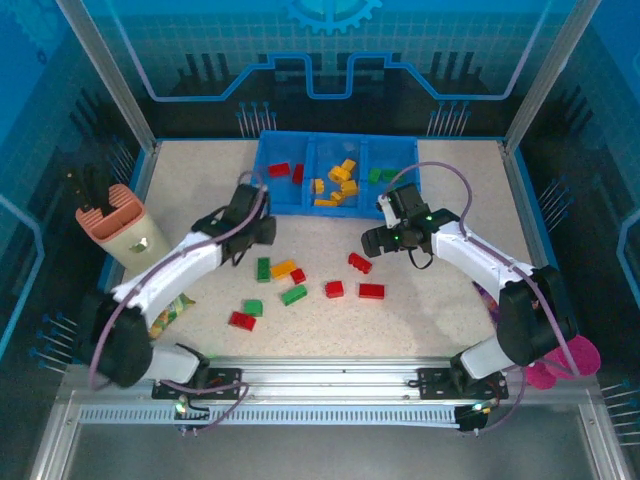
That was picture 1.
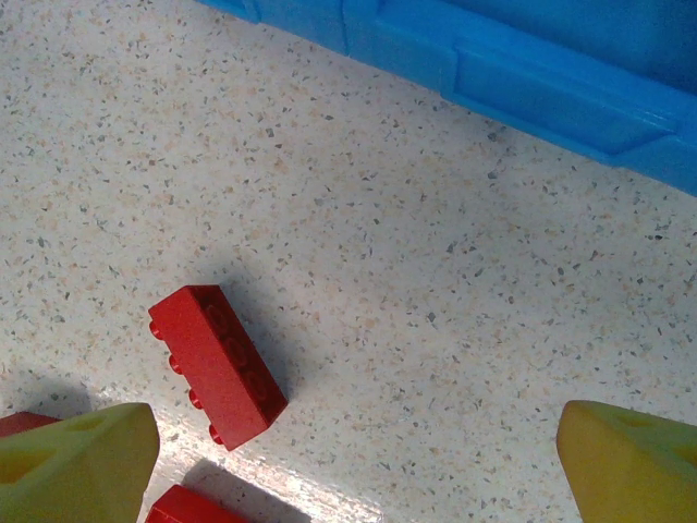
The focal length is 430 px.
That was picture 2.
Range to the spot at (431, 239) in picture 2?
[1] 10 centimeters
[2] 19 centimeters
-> [2] 19 centimeters
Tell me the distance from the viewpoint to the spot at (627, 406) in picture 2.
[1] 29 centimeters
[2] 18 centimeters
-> [2] 18 centimeters
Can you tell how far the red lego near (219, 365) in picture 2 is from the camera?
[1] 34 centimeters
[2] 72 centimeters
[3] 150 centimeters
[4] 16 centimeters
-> [4] 16 centimeters
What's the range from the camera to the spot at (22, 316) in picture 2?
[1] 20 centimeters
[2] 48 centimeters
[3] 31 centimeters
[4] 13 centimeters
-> [1] 20 centimeters
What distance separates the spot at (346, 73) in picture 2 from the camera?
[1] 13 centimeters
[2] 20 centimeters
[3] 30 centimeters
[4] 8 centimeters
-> [2] 20 centimeters
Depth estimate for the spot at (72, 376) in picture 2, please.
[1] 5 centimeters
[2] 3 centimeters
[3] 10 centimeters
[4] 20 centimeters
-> [4] 20 centimeters
